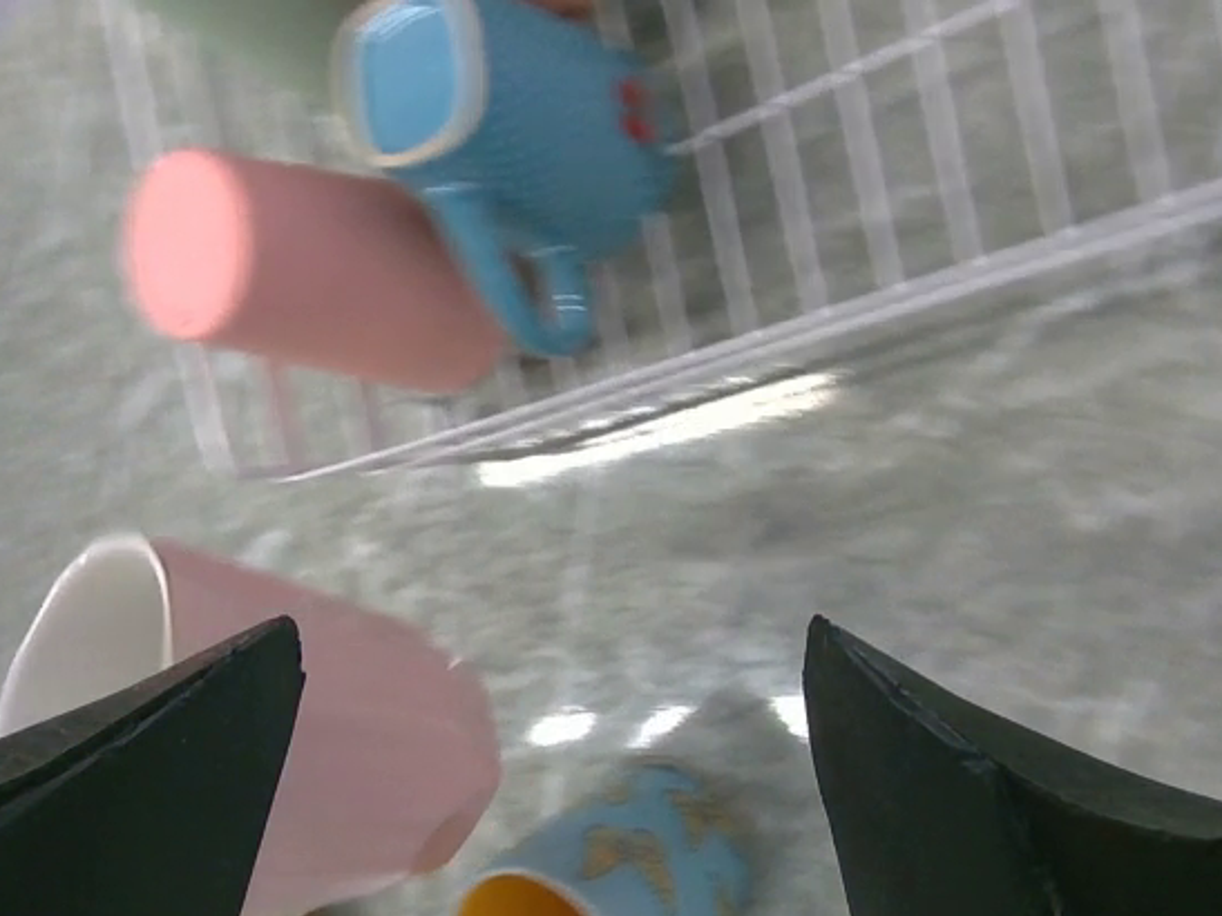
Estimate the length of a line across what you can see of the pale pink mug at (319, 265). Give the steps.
True size ≈ 6.5 cm
Opposite edges: (301, 362), (338, 173)
Size in pixels = √((338 - 301)² + (362 - 173)²) = 193 px
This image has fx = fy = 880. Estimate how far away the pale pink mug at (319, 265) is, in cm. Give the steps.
Depth = focal length · true size / size in pixels = 880 · 6.5 / 193 = 29.6 cm
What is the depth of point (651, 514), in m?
0.402
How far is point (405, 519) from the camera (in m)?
0.475
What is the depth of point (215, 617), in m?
0.187
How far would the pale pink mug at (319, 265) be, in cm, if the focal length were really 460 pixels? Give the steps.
Depth = focal length · true size / size in pixels = 460 · 6.5 / 193 = 15.5 cm
